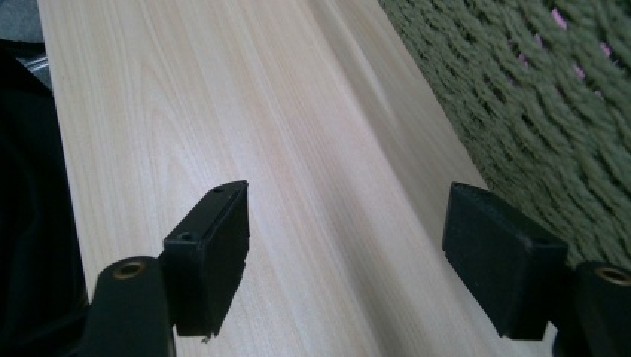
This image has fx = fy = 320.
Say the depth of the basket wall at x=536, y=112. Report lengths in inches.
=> 4.8
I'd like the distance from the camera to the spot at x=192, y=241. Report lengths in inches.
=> 2.6
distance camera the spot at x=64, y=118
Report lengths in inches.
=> 8.9
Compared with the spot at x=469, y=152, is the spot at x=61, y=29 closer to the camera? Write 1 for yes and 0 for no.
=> 0
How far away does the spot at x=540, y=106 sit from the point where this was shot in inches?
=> 4.7
